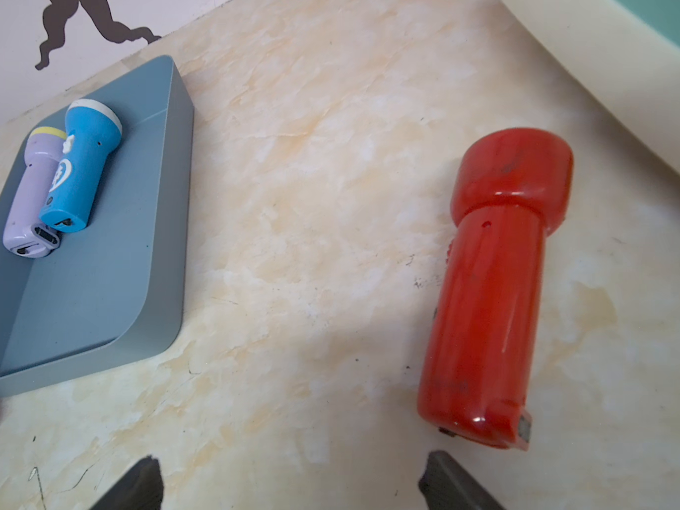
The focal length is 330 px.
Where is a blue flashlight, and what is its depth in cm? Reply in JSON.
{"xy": [95, 131], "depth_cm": 31.3}
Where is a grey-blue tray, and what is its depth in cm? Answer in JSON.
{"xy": [58, 317], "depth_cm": 27.1}
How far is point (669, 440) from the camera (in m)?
0.122
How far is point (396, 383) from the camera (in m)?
0.164
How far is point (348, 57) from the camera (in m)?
0.280
